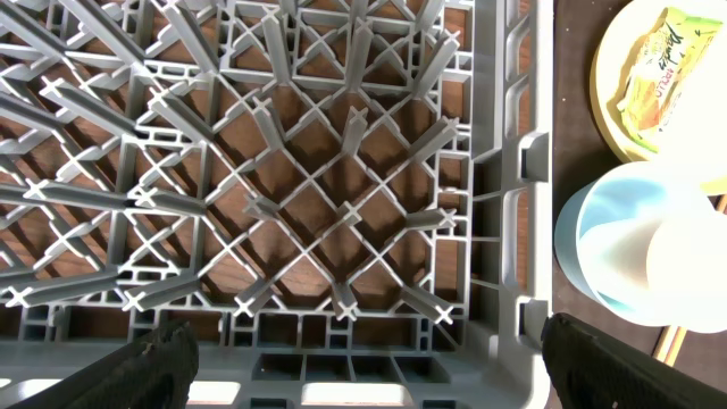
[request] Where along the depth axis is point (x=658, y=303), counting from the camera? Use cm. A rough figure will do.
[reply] approximately 22 centimeters
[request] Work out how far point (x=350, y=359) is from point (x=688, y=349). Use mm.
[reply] approximately 293 millimeters
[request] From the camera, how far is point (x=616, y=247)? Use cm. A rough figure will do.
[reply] approximately 25 centimeters
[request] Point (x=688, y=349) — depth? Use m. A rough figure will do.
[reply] approximately 0.31 meters
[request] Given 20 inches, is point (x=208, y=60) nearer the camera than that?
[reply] yes
